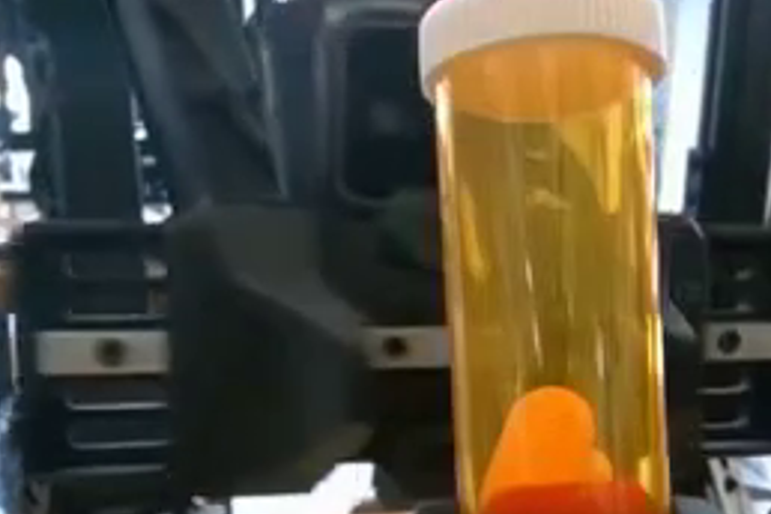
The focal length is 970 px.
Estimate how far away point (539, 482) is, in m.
0.096
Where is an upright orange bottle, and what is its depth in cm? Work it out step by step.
Location: (542, 282)
Endpoints: (446, 292), (656, 289)
Span in pixels = √((656 - 446)² + (292 - 289)²) = 210 px
Actual span ≈ 2.2 cm
Depth = focal length × actual span / span in pixels = 970 × 2.2 / 210 = 10.2 cm
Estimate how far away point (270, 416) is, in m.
0.177
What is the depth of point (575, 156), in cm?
9.6
